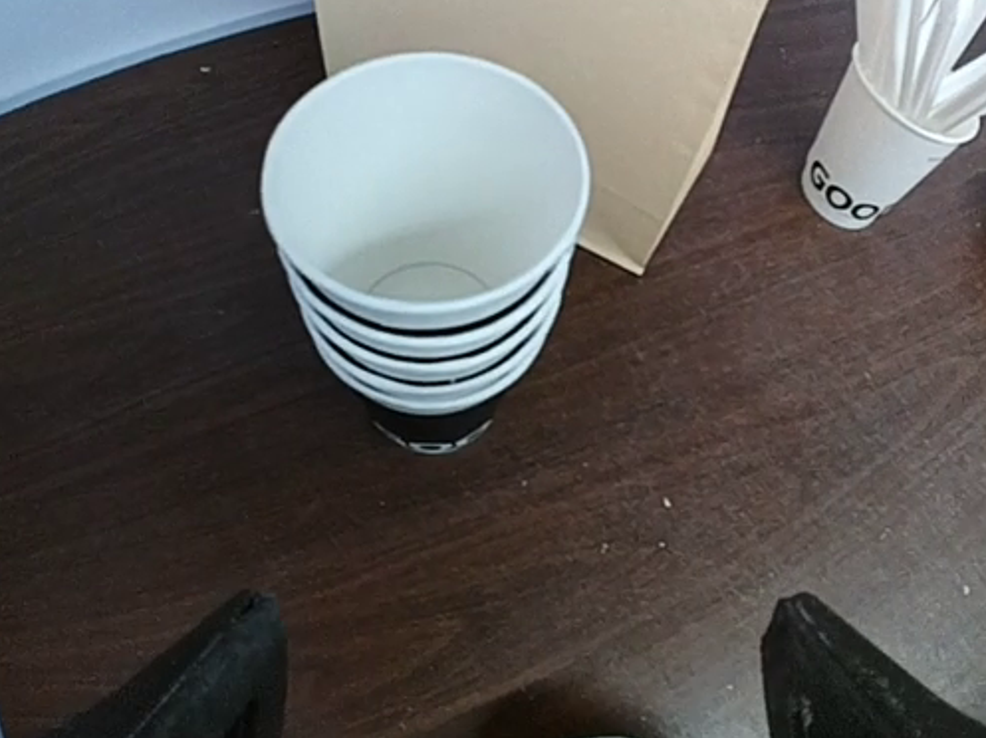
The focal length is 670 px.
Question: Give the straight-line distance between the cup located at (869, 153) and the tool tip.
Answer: 35.2cm.

